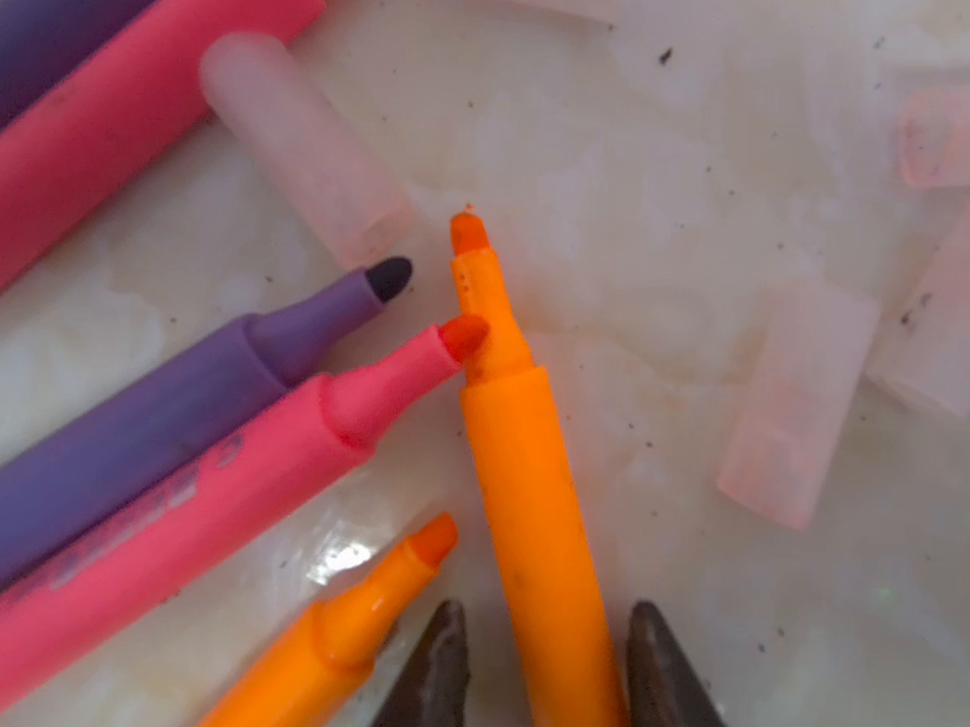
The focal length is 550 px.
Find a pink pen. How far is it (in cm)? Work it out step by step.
Location: (309, 439)
Edge pixels: (128, 504), (183, 585)
Size in pixels = √((183 - 128)² + (585 - 504)²) = 98 px
Actual size ≈ 1.4 cm
Depth = focal length · actual size / size in pixels = 550 · 1.4 / 98 = 7.9 cm
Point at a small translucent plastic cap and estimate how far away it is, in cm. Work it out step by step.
Location: (823, 320)
Edge pixels: (760, 514), (834, 287)
Size in pixels = √((834 - 760)² + (514 - 287)²) = 239 px
Actual size ≈ 3.9 cm
Depth = focal length · actual size / size in pixels = 550 · 3.9 / 239 = 9.0 cm
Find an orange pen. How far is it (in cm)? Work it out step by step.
Location: (511, 412)
Edge pixels: (489, 523), (577, 503)
Size in pixels = √((577 - 489)² + (523 - 503)²) = 90 px
Actual size ≈ 1.5 cm
Depth = focal length · actual size / size in pixels = 550 · 1.5 / 90 = 9.2 cm
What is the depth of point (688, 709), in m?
0.070
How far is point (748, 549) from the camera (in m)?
0.099
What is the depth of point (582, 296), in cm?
9.9
